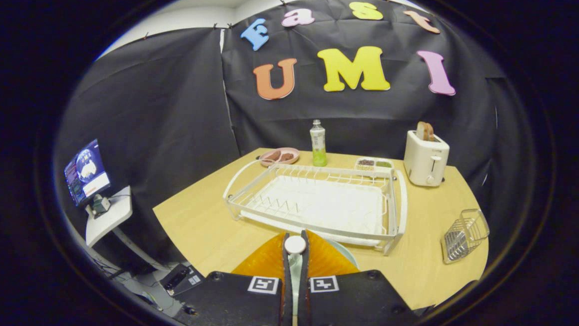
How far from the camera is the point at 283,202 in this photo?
0.443 metres

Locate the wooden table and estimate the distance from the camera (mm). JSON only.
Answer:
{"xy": [196, 221], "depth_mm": 388}

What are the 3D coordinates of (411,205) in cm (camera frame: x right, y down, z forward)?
(34.8, 13.4, 34.6)

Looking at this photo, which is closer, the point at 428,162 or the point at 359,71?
the point at 428,162

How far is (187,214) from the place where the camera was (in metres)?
0.418

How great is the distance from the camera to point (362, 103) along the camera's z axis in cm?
69.9

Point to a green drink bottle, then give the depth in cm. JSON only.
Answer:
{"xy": [318, 143], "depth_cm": 62.9}

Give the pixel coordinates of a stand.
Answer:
(113, 213)

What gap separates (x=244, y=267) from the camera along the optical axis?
0.250 feet

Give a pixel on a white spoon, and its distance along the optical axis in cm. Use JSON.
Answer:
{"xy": [295, 245], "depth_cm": 10.7}

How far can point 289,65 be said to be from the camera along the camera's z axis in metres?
0.774

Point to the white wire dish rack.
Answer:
(316, 201)

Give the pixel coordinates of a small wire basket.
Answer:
[465, 234]

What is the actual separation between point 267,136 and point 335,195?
28.37 inches

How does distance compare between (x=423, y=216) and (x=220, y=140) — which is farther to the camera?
(x=220, y=140)

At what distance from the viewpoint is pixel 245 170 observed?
2.407ft

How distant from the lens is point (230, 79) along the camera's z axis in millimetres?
962

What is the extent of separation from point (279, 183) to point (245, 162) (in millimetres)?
371

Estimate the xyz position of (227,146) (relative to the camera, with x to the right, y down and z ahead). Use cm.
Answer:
(-43.9, -13.9, 107.9)

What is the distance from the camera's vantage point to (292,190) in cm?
50.1

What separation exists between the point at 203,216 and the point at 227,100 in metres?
0.949

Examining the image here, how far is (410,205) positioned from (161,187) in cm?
117.3

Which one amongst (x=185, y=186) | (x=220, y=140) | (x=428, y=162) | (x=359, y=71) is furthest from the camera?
(x=220, y=140)
